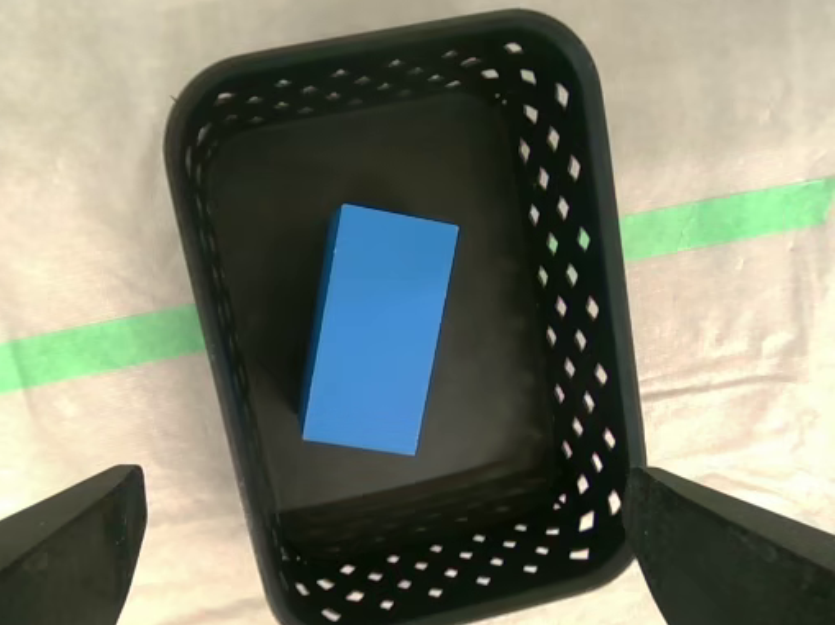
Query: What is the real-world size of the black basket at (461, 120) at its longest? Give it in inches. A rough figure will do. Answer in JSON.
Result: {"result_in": 8}
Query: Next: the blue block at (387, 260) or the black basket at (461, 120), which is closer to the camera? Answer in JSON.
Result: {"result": "blue block"}
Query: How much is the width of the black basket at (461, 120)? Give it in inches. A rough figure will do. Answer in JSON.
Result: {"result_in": 5}
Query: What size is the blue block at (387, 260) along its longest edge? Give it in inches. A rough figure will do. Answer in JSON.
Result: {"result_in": 3}
